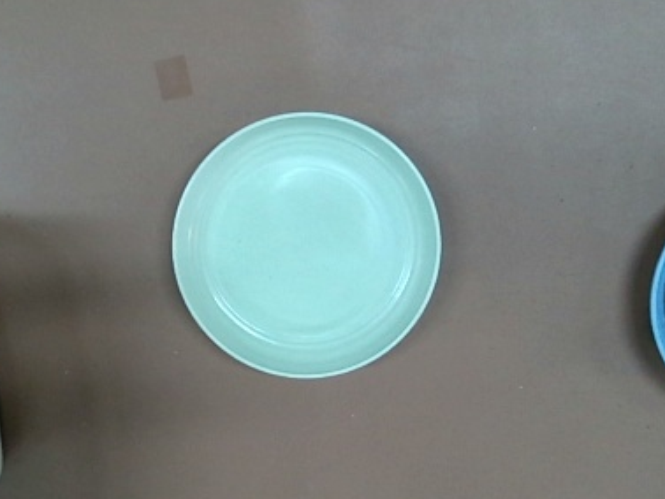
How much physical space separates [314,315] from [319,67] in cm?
18.7

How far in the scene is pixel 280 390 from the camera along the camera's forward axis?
1.794 ft

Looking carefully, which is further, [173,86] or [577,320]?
[577,320]

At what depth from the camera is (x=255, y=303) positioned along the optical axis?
1.726 feet

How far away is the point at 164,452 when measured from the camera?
1.798 ft

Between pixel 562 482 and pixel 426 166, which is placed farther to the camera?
pixel 562 482

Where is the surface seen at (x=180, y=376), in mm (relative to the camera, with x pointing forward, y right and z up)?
(541, -124, -104)

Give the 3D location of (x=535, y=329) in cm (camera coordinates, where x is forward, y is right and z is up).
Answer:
(55.2, 15.8, -6.4)

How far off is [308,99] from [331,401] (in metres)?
0.239

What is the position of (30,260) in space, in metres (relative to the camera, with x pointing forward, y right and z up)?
(0.521, -0.241, -0.009)

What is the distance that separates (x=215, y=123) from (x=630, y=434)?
0.413 meters

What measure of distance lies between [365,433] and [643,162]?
29.8 centimetres

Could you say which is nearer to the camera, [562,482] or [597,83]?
[597,83]

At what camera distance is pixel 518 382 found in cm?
55.7

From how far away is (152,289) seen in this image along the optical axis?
53.0 centimetres

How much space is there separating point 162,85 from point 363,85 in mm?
151

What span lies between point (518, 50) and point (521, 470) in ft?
1.084

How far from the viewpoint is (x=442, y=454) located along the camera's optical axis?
56.1cm

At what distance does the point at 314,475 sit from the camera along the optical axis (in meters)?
0.558

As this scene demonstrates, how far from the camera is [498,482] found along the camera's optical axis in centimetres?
56.7

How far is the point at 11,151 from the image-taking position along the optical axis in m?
0.510
